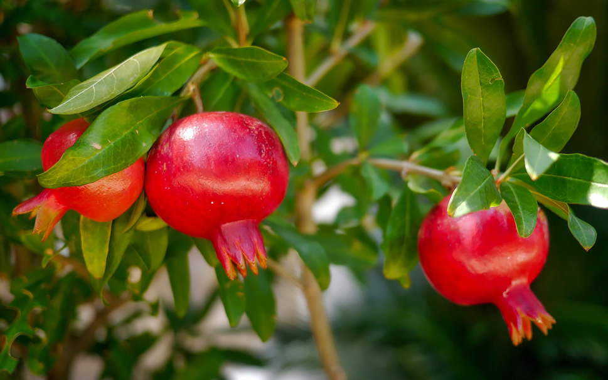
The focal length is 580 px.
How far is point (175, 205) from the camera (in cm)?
26.3
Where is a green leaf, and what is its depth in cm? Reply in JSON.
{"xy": [111, 142], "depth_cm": 25.7}
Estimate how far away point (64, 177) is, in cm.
24.6
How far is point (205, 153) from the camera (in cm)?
25.9
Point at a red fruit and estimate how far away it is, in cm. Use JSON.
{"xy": [218, 182], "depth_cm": 25.9}
